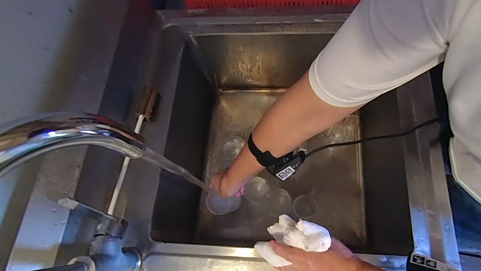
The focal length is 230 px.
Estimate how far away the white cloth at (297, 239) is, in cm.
38.0
